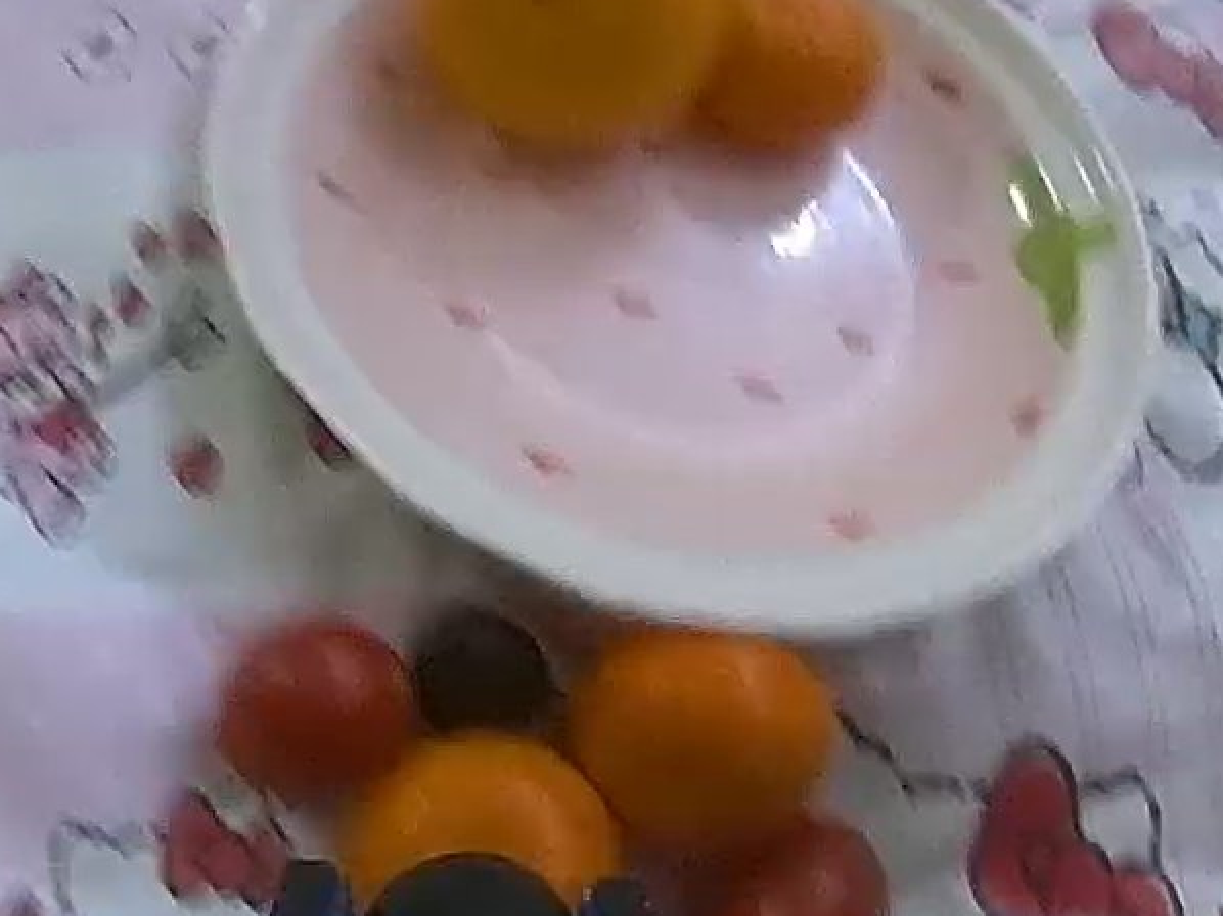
(1) I'd like to know the width of the red tomato @ (320, 706).
[A] 1.2 in [B] 0.5 in [C] 0.8 in [D] 0.4 in
Solution: A
(2) Where along the depth axis is the red tomato @ (320, 706), counting from the camera?
[A] 3.9 in [B] 31.2 in [C] 15.6 in [D] 7.8 in
Solution: D
